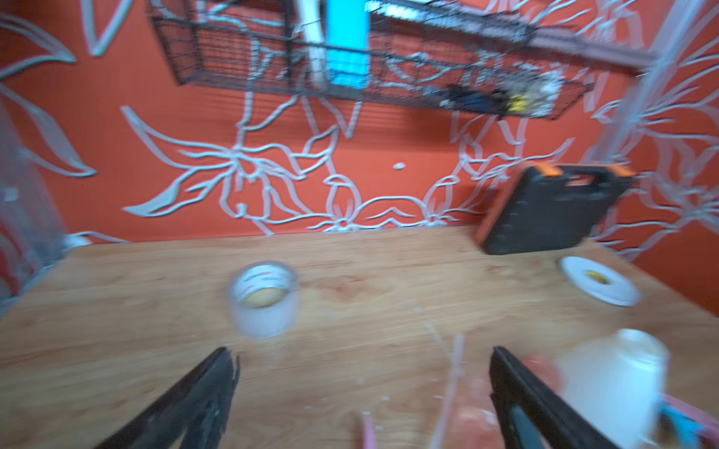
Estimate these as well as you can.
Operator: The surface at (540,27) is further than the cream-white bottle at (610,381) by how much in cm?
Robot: Around 26.8 centimeters, I think.
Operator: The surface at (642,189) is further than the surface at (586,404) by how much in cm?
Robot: Around 40.7 centimeters, I think.
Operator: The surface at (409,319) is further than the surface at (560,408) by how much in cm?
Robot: Around 30.6 centimeters, I think.
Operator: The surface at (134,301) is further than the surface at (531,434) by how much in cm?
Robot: Around 26.6 centimeters, I think.
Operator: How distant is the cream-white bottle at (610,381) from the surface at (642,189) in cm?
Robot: I'd say 67.3 centimeters.
